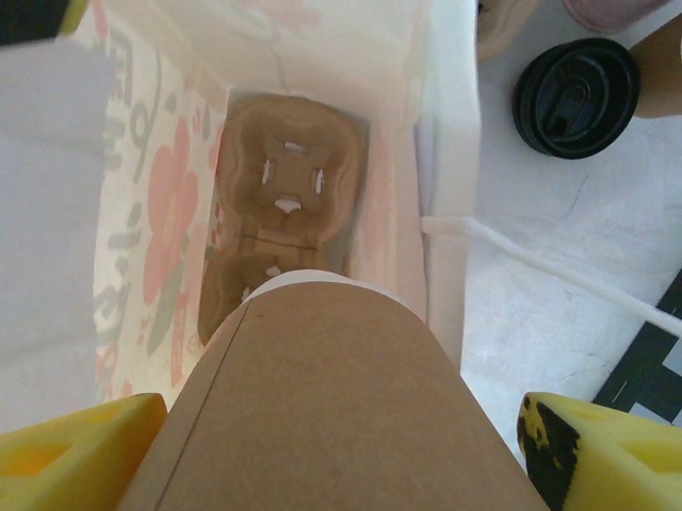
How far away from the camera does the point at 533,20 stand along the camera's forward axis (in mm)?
362

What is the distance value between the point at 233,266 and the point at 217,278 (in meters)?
0.016

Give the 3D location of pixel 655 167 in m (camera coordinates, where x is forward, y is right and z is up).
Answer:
(0.382, 0.294, 0.082)

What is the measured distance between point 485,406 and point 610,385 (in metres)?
0.120

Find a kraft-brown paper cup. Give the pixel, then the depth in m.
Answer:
(331, 395), 0.068 m

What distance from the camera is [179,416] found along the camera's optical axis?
66 mm

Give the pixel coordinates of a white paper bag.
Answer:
[150, 213]

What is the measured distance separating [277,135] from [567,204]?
10.58 inches

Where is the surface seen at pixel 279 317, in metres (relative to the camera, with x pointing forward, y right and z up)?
(0.089, -0.012, -0.013)

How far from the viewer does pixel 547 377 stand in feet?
1.305

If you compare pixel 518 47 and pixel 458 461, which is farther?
pixel 518 47

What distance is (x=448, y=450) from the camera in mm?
62

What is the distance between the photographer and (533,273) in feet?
1.267

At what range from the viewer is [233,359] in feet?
0.252

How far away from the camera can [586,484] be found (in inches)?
2.72

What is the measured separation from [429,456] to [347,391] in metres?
0.016

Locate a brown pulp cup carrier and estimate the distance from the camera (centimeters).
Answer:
(282,203), 33.2 centimeters

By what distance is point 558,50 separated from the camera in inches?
12.53

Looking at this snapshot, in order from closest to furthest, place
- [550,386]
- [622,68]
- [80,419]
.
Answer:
[80,419] < [622,68] < [550,386]

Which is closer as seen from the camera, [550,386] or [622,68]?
[622,68]
